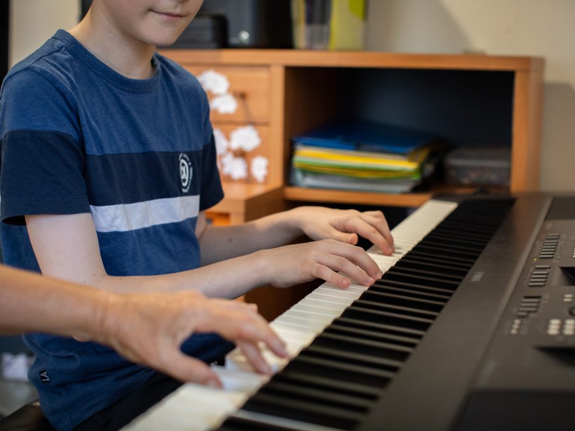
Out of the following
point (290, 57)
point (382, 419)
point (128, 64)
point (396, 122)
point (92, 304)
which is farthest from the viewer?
point (396, 122)

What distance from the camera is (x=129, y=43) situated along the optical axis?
3.77 ft

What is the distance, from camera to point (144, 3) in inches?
42.0

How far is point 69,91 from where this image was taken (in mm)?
1036

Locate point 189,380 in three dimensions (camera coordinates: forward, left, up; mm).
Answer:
(610, 80, -134)

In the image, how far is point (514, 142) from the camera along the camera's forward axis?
175 centimetres

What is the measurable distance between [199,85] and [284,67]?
0.53 m

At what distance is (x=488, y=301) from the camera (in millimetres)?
801

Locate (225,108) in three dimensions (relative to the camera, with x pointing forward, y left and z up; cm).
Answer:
(191, 16, 27)

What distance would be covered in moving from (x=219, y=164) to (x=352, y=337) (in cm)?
129

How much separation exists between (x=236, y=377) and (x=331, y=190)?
1.26 metres

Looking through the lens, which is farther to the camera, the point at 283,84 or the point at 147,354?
the point at 283,84

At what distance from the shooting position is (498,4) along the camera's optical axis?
2.08 m

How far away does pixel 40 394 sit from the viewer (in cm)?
111

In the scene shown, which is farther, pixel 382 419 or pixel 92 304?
pixel 92 304

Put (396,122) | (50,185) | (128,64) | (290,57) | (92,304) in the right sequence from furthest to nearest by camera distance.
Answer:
(396,122)
(290,57)
(128,64)
(50,185)
(92,304)

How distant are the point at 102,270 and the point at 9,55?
138cm

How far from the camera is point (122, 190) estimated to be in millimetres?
1110

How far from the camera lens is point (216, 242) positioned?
4.57ft

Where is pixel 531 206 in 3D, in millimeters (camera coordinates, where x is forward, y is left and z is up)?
(1439, -468, 18)

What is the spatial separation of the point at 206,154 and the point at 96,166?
34 centimetres

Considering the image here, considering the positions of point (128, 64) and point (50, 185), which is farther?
point (128, 64)

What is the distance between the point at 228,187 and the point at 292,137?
0.73 feet
